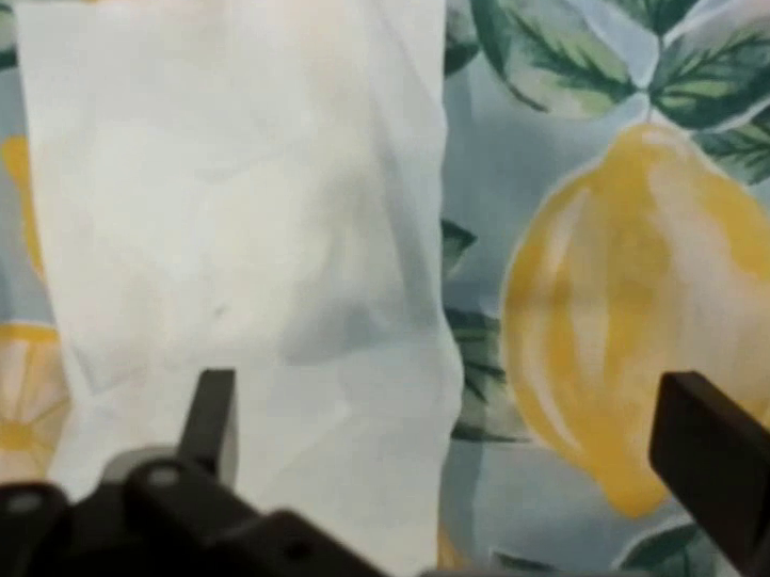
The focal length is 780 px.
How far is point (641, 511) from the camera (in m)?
0.19
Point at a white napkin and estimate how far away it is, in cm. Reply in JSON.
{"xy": [237, 123], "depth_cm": 19.2}
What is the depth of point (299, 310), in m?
0.20
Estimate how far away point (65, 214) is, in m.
0.19
